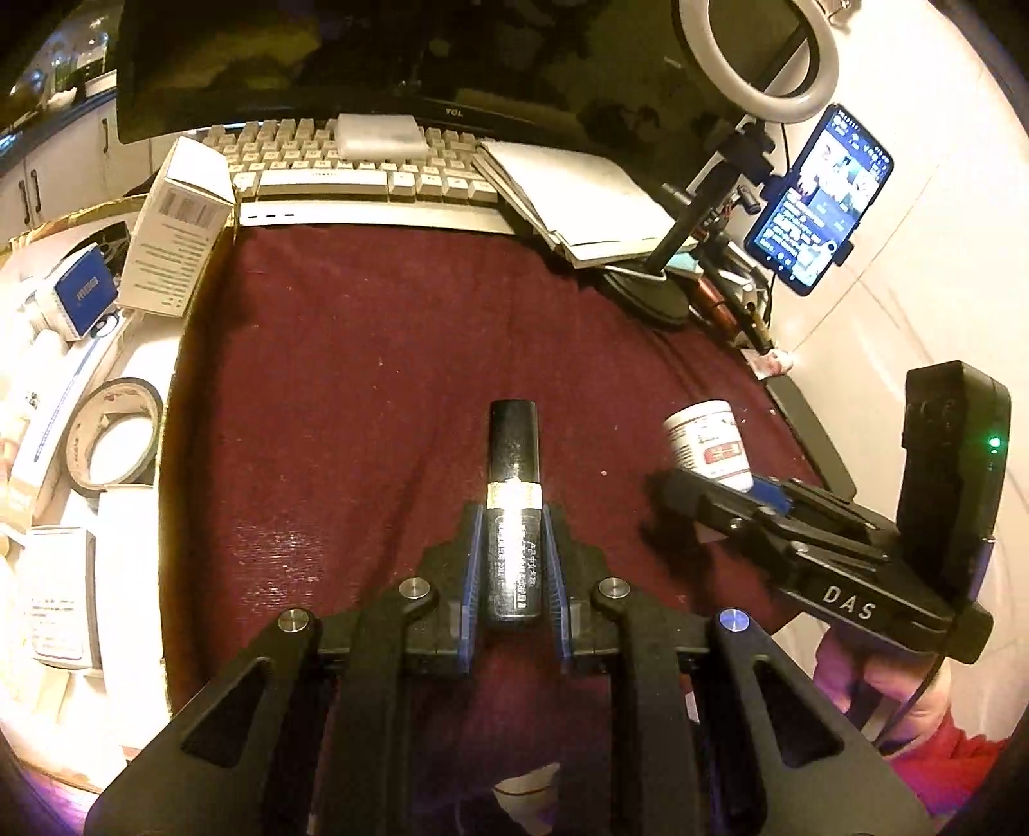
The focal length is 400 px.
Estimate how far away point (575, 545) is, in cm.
9.4
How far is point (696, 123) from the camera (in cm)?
18.7
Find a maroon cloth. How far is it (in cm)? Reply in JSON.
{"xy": [362, 349], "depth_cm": 19.3}
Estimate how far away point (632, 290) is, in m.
0.301
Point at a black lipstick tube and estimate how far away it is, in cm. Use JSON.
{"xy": [512, 492], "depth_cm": 11.5}
